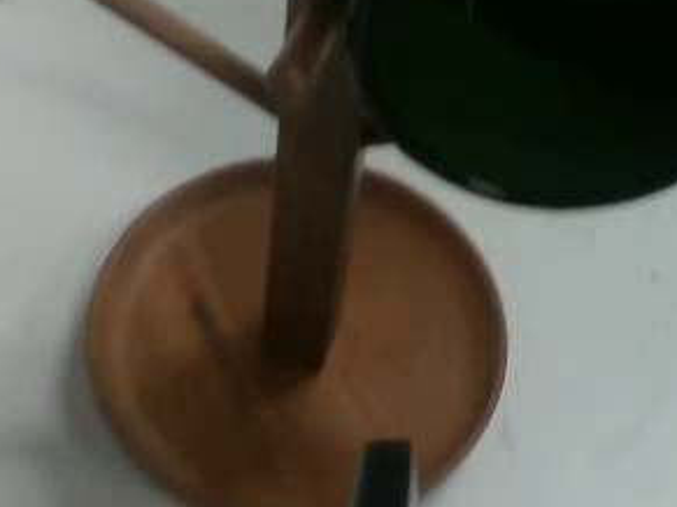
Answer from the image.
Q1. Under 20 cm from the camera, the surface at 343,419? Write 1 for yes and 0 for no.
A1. 0

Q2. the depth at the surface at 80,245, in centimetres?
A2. 55 cm

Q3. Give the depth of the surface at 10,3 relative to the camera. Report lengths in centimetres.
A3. 61 cm

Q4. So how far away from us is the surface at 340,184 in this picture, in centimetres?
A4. 41 cm

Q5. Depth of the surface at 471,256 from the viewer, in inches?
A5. 21 in

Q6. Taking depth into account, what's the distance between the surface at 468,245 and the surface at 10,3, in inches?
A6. 9 in

